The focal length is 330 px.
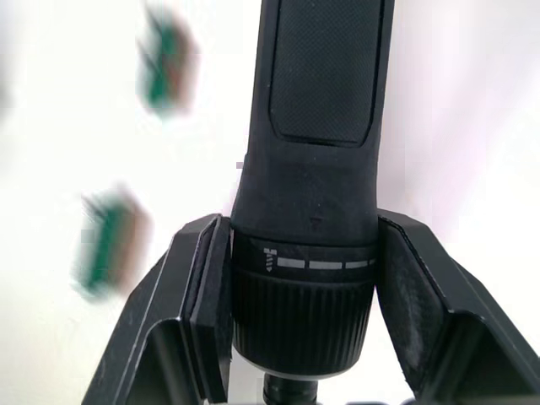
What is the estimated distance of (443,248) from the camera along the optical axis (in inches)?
2.80

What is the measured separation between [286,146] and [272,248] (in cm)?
2.4

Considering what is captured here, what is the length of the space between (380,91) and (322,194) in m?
0.03

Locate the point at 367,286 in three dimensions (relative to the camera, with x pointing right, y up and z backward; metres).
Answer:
(0.024, -0.021, -0.082)

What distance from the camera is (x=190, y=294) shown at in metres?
0.06

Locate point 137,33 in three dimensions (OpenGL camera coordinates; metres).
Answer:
(-0.077, 0.097, -0.191)

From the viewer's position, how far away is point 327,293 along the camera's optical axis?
0.08 metres

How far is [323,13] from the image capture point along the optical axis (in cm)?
7.6

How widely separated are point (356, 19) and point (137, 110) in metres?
0.15

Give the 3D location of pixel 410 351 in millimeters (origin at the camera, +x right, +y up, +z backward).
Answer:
(30, -32, -71)

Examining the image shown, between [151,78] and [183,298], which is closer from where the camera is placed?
[183,298]

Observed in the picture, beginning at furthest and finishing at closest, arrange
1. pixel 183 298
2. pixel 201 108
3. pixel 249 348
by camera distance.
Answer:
pixel 201 108
pixel 249 348
pixel 183 298

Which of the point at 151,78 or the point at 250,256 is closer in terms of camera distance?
the point at 250,256

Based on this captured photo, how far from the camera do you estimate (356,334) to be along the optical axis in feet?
0.28

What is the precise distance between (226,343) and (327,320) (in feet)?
0.08

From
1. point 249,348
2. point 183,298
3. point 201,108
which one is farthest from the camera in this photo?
point 201,108

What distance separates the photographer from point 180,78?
0.602 ft

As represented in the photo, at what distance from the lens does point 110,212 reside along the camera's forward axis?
187mm

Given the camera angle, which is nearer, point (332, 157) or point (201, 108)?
point (332, 157)

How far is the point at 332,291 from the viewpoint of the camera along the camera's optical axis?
77mm

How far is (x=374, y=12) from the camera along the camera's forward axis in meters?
0.08

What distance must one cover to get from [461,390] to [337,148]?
0.179ft
